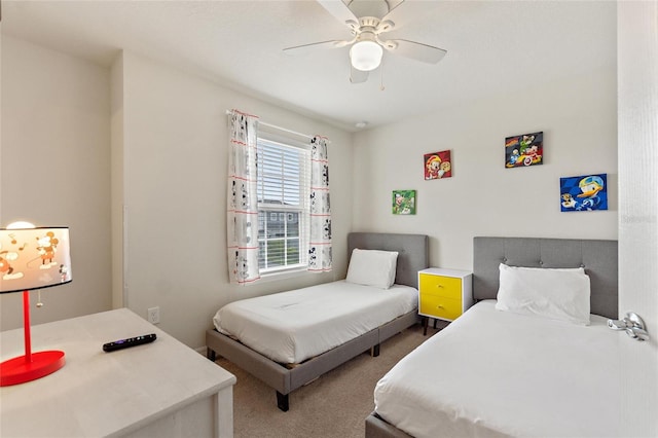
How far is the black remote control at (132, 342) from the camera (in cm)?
115.5
